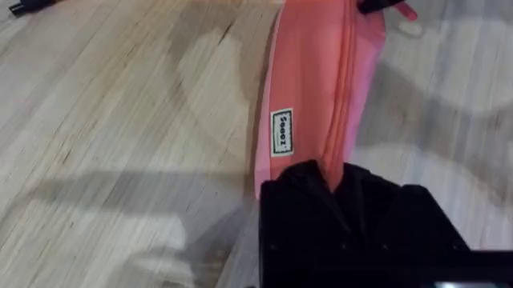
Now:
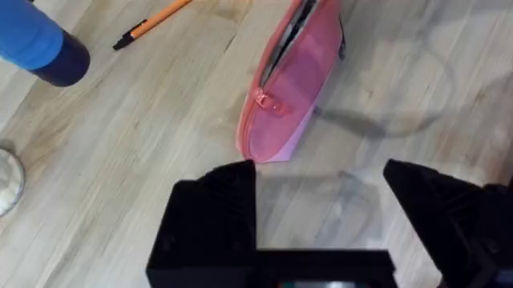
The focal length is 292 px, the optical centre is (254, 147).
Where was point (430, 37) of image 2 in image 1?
[450, 55]
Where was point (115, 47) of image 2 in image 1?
[14, 10]
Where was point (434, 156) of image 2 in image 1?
[470, 193]
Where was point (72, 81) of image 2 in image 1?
out of view
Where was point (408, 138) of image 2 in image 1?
[446, 172]
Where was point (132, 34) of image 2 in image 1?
out of view
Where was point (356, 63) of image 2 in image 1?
[385, 78]
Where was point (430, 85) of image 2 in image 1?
[457, 110]
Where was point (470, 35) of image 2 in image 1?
[482, 58]
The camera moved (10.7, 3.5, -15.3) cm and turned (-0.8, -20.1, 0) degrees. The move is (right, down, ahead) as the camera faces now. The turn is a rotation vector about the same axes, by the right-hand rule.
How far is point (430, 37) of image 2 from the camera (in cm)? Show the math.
In image 1: (450, 55)
Lens distortion: small
Corrected for the turn = (450, 55) rotated by (0.8, 20.1, 0) degrees = (658, 11)
Disparity in x = 658 - 430 = 228 px
Pixels from centre = 658 - 254 = 404 px
Depth = (focal length * move right - pixels from centre * move ahead) / disparity = (292 * 10.7 - 404 * (-15.3)) / 228 = (3124.4 - (-6181.2)) / 228 = 9305.6 / 228 = 40.8 cm
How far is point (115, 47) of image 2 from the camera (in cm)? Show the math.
In image 1: (14, 10)
Lens distortion: small
Corrected for the turn = (14, 10) rotated by (0.8, 20.1, 0) degrees = (151, 30)
Disparity in x = 151 - 115 = 36 px
Pixels from centre = 151 - 254 = -103 px
Depth = (focal length * move right - pixels from centre * move ahead) / disparity = (292 * 10.7 - (-103) * (-15.3)) / 36 = (3124.4 - 1575.9) / 36 = 1548.5 / 36 = 43.0 cm
